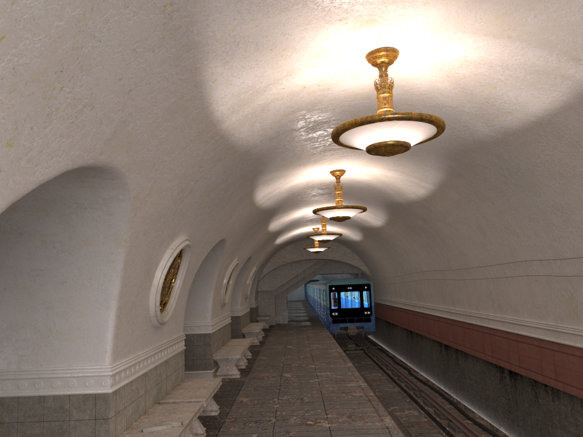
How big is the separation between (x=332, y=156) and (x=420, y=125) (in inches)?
160

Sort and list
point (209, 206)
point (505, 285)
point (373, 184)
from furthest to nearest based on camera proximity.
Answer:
point (373, 184)
point (505, 285)
point (209, 206)

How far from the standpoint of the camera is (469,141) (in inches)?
253

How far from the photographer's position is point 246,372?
11481mm

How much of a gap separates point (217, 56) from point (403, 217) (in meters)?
9.10

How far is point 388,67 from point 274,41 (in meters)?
1.24

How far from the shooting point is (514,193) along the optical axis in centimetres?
688

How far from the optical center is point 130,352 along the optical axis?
5529 millimetres

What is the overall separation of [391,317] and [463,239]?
34.9 feet

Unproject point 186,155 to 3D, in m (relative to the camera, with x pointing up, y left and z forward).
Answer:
(0.61, 1.01, 4.85)

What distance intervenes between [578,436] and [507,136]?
443cm

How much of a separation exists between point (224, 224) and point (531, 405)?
597 centimetres

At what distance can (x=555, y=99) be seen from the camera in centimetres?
468

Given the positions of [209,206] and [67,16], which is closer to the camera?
[67,16]

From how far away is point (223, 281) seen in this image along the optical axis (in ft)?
39.4

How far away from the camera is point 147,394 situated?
239 inches

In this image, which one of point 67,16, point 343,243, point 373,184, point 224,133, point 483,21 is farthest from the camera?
point 343,243

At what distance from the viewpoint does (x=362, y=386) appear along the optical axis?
944 cm

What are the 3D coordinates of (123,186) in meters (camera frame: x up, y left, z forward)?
(0.26, 1.39, 4.16)

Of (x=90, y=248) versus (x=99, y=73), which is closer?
(x=99, y=73)

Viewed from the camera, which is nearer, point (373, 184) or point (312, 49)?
point (312, 49)

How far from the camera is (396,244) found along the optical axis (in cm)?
1516

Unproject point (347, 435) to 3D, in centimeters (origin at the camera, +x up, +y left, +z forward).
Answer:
(-278, -72, 649)
